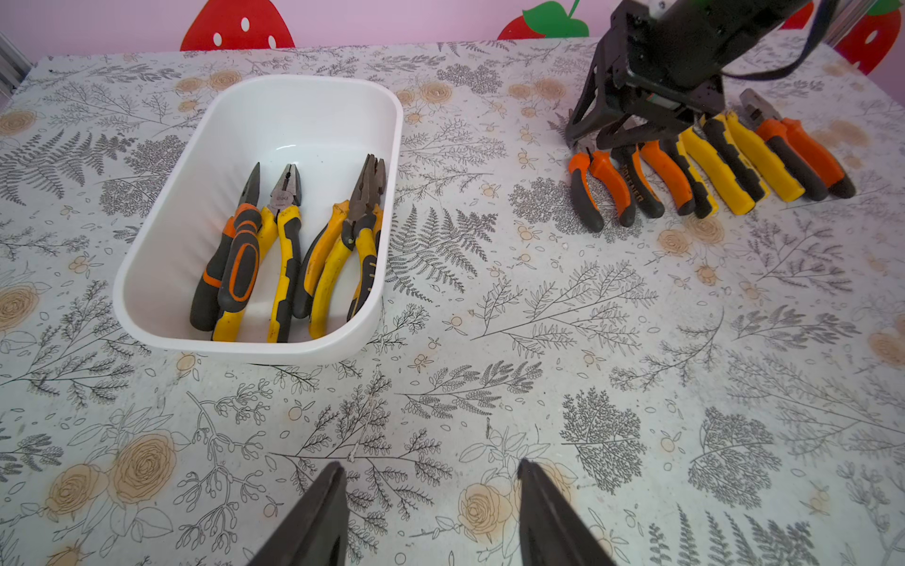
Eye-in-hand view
> The white storage box at pixel (316,122) within 210 millimetres of the fingers' ends? Answer yes or no.
No.
